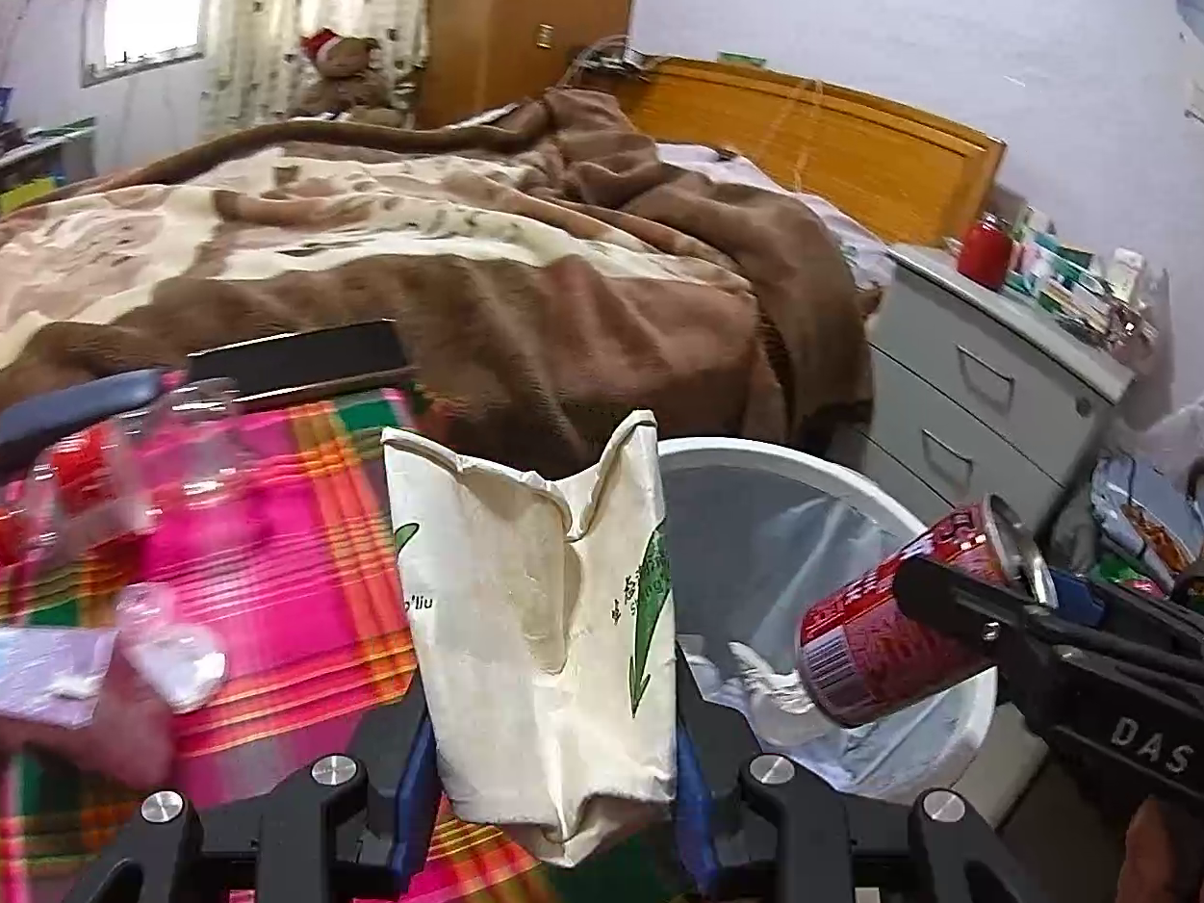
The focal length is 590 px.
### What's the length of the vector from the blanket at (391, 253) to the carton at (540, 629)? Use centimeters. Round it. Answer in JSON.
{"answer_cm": 61}

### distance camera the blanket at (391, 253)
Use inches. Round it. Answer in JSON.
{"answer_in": 24}

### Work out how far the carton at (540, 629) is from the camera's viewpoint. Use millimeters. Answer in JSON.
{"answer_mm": 102}

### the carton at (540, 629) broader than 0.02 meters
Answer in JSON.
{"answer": true}

